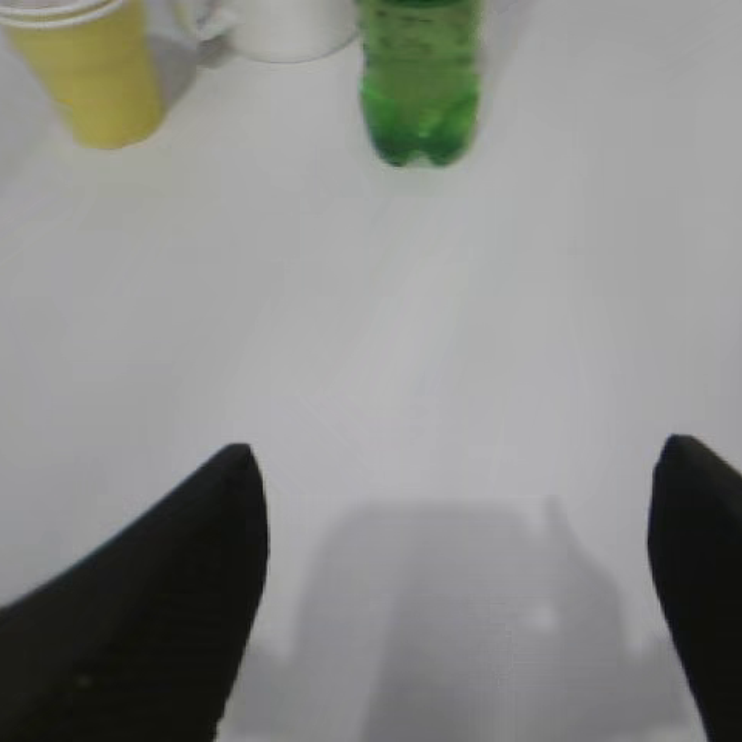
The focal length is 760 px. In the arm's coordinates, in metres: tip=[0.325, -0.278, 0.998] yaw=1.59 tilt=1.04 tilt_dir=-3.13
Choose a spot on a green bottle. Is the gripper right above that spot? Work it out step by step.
Green bottle: at (422, 42)
Spot straight below the gripper: (459, 676)
Offset right in the picture ≈ -0.011 m
Offset up in the picture ≈ 0.204 m
Picture right, in the arm's axes = (cos(yaw), sin(yaw)) = (cos(1.59), sin(1.59)) = (-0.019, 1.000)
Picture up, in the arm's axes = (-sin(yaw), cos(yaw)) = (-1.000, -0.019)
Move = offset right · picture right + offset up · picture up = -0.011 · (-0.019, 1.000) + 0.204 · (-1.000, -0.019) = (-0.204, -0.015) m
Target = tip + move = (0.325, -0.278) + (-0.204, -0.015) = (0.121, -0.293) m
Length of the move = √((-0.204)² + (-0.015)²) = 0.205 m
Lined up (within 0.02 m)? 0.205 ≥ 0.02, so no
